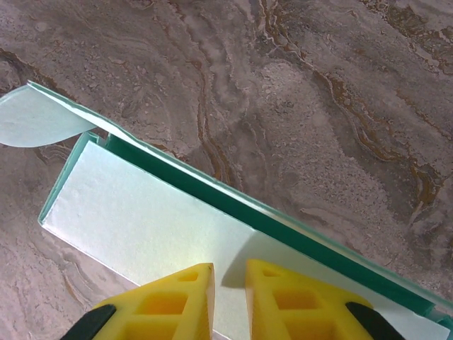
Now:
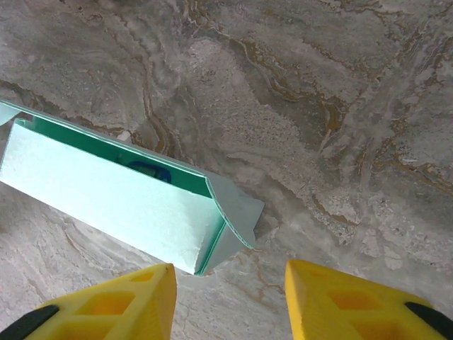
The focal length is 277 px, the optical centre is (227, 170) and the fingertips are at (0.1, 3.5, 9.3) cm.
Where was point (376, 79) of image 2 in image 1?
out of view
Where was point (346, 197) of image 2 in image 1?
[437, 285]
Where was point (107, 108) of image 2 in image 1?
[145, 116]
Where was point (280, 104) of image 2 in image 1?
[368, 160]
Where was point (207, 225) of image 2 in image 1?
out of view
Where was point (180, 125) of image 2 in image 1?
[244, 159]
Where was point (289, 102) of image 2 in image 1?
[377, 160]
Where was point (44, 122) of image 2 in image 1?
[122, 143]
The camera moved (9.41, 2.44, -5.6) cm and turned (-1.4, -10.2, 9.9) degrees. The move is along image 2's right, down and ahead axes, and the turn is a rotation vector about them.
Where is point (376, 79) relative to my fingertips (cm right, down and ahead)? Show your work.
Match in image 1: out of view, so can't triangulate
Depth ≈ 23.0 cm
Right of the camera = (x - centre x) * depth / focal length = (376 - 227) * 23.0 / 277 = 12.4 cm
Down from the camera = (y - centre y) * depth / focal length = (79 - 170) * 23.0 / 277 = -7.6 cm
Offset = (right, down, depth) - fingertips = (12.4, -7.6, 23.0) - (0.1, 3.5, 9.3) = (12.3, -11.1, 13.7) cm
Would closing now pinch that exact spot? no
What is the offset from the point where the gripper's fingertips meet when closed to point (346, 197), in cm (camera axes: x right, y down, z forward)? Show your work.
Match in image 1: (437, 285)
Lens distortion: small
Without the rotation = (437, 285) rotated by (1.4, 10.2, -9.9) degrees = (546, 248)
Disparity in x = 546 - 346 = 200 px
Pixels from centre = 546 - 227 = 319 px
Depth = (focal length * move right - pixels from centre * move ahead) / disparity = (277 * 9.41 - 319 * (-5.6)) / 200 = (2606.57 - (-1786.4)) / 200 = 4392.97 / 200 = 22.0 cm
Right of the camera = (x - centre x) * depth / focal length = (346 - 227) * 22.0 / 277 = 9.5 cm
Down from the camera = (y - centre y) * depth / focal length = (197 - 170) * 22.0 / 277 = 2.1 cm
Offset = (right, down, depth) - fingertips = (9.5, 2.1, 22.0) - (0.1, 3.5, 9.3) = (9.4, -1.4, 12.7) cm
Would closing now pinch that exact spot? no
